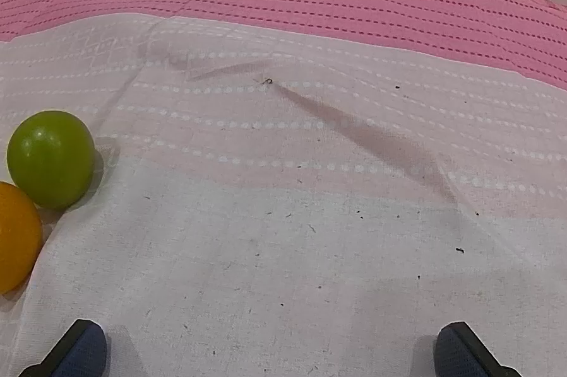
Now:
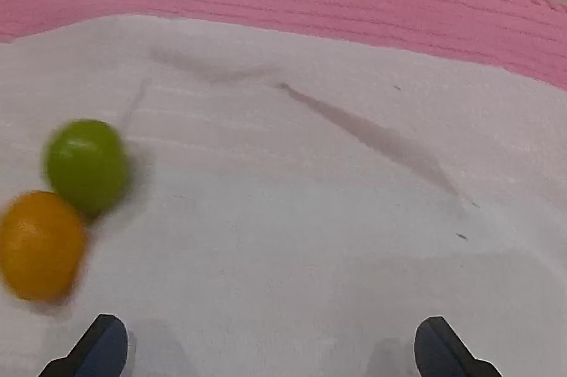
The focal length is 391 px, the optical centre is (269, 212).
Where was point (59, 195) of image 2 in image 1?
[18, 188]
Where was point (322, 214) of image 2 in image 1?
[302, 219]
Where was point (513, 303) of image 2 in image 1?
[520, 329]
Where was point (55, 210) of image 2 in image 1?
[11, 203]
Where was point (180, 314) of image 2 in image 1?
[133, 322]
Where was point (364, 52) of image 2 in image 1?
[365, 52]
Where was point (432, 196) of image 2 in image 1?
[431, 204]
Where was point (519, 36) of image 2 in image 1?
[535, 42]
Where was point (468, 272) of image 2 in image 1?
[468, 291]
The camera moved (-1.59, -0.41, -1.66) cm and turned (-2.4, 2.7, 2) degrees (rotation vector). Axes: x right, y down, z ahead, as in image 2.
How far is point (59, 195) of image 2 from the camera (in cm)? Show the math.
In image 1: (18, 188)
Lens distortion: too large to triangulate
Depth by eye ≈ 13.3 cm
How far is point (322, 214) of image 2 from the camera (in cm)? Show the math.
In image 1: (302, 219)
Lens distortion: small
Without the rotation = (302, 219) rotated by (2.4, -2.7, -2) degrees = (283, 202)
Disparity in x = 283 − 322 = -39 px
Pixels from centre = 283 − 269 = 14 px
Depth = (focal length × move right − pixels from centre × move ahead) ÷ disparity = (391 × (-1.59) − 14 × (-1.66)) ÷ (-39) = (-621.69 − (-23.24)) ÷ (-39) = -598.45 ÷ (-39) = 15.3 cm
